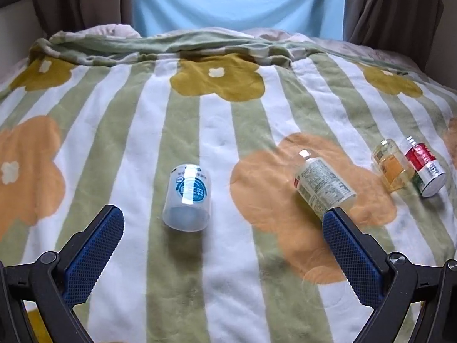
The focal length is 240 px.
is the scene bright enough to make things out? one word Yes
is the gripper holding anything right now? No, nothing
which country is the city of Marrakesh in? Morocco
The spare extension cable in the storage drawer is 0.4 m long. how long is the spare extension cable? 0.4 m
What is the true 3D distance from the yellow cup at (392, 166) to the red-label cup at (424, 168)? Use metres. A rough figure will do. 0.08 m
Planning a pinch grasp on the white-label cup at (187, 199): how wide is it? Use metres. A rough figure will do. 0.05 m
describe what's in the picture A gripper with two blue-padded fingers is open over a striped, floral bedspread with several cups or small containers lying on it.
